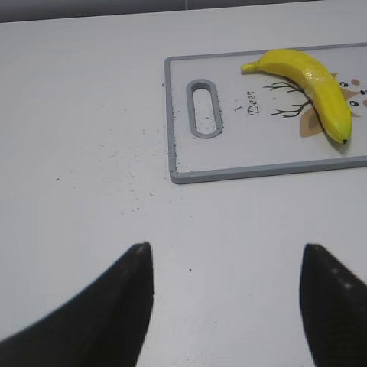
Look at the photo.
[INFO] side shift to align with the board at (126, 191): left 10.4 cm
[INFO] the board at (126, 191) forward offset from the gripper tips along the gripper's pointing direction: 27.1 cm
